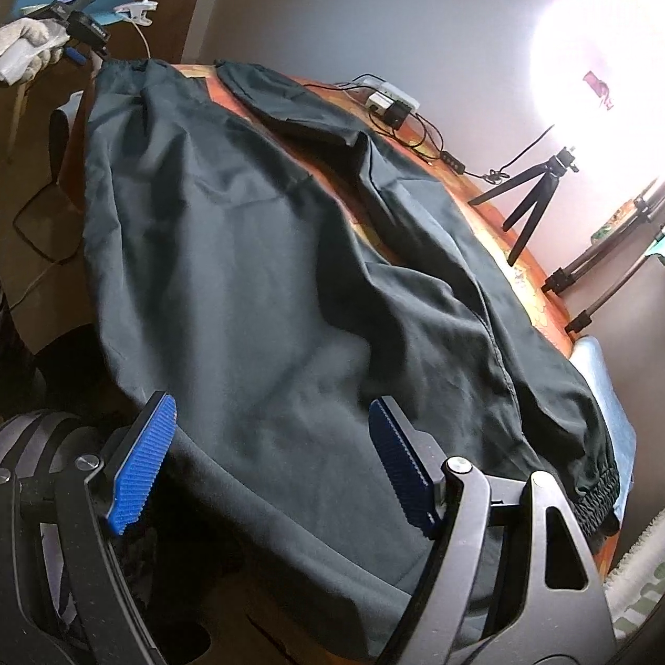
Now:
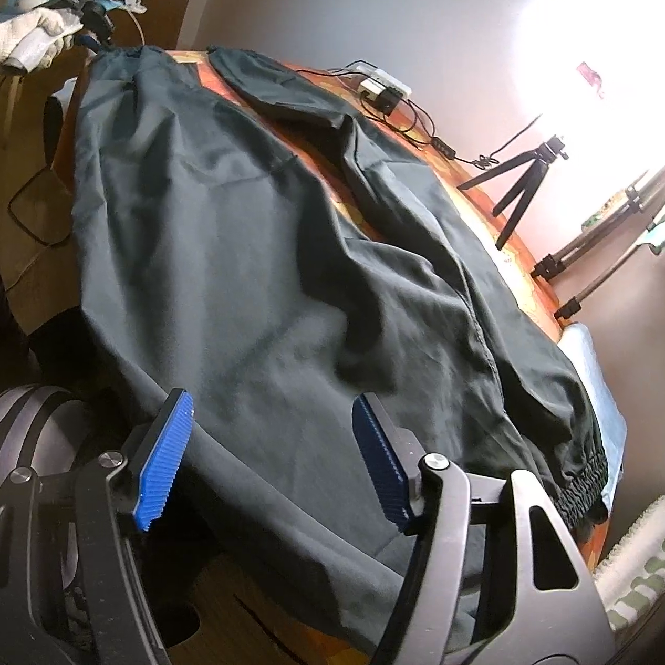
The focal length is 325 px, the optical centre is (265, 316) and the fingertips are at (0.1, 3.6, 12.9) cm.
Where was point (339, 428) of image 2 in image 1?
[362, 460]
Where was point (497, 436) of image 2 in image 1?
[515, 458]
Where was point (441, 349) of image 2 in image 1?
[462, 374]
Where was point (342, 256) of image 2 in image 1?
[364, 283]
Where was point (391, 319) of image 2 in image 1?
[414, 347]
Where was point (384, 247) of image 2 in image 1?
[404, 271]
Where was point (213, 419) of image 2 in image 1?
[235, 456]
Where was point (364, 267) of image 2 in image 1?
[386, 294]
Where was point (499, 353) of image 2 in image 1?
[516, 374]
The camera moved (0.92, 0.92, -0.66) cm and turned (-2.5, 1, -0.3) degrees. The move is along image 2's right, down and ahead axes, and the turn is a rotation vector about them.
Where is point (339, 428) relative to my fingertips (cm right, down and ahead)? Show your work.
Match in image 1: (362, 460)
Lens distortion: too large to triangulate
Estimated depth ~ 16.8 cm
Right of the camera ~ 4.1 cm
Down from the camera ~ 6.2 cm
Offset = (right, down, depth) - fingertips = (4.1, 6.2, 16.8) - (0.1, 3.6, 12.9) = (4.0, 2.6, 3.9) cm
Would the fingertips close on that exact spot? no
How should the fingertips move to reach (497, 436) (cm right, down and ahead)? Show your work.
Match in image 1: (515, 458)
Lens distortion: too large to triangulate
Estimated depth ~ 17.7 cm
Right of the camera ~ 16.7 cm
Down from the camera ~ 8.6 cm
Offset = (right, down, depth) - fingertips = (16.7, 8.6, 17.7) - (0.1, 3.6, 12.9) = (16.6, 5.0, 4.8) cm
Would the fingertips close on that exact spot? no
